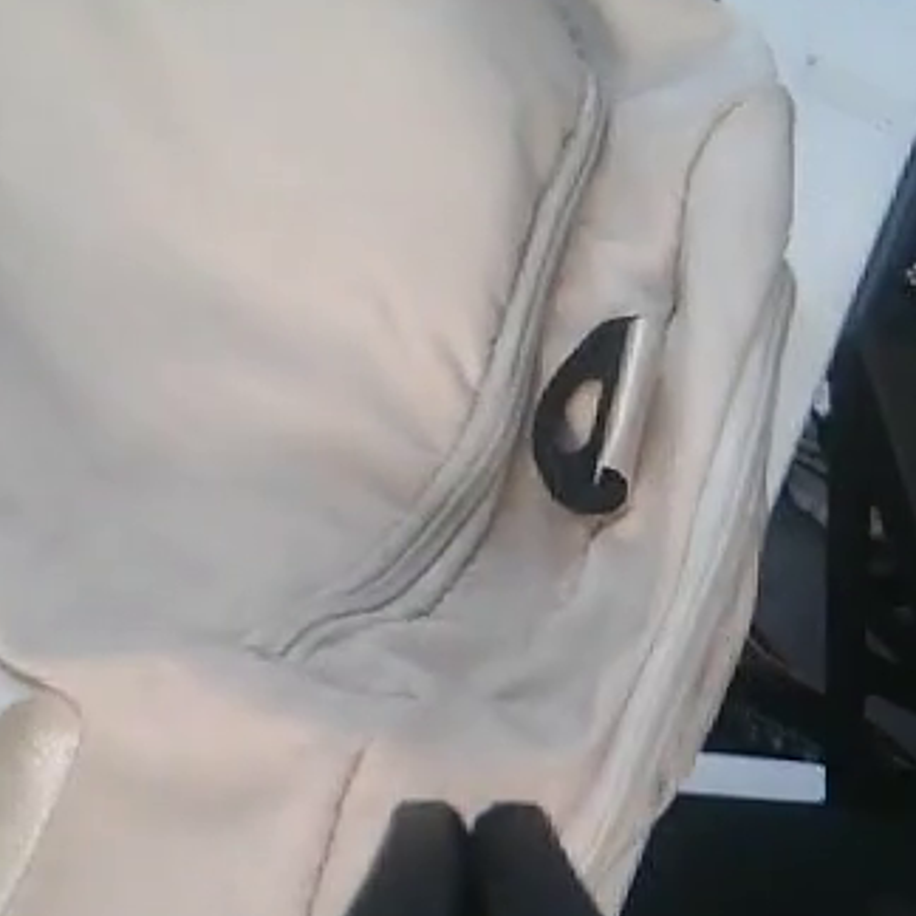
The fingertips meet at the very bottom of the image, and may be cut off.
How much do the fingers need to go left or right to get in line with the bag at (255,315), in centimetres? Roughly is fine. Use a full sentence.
Lining my fingers up with the bag at (255,315) takes a sideways move of 5 centimetres to the left.
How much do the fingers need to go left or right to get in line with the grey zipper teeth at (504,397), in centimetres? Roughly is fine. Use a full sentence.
Lining my fingers up with the grey zipper teeth at (504,397) takes a sideways move of 1 centimetre to the right.
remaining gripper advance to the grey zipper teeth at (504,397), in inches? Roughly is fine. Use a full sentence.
To be level with the grey zipper teeth at (504,397), the gripper must still advance 9 inches.
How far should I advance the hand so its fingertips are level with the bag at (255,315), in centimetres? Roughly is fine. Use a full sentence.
In the gripper's forward direction, the gap from the tips to the bag at (255,315) measures 24 centimetres.
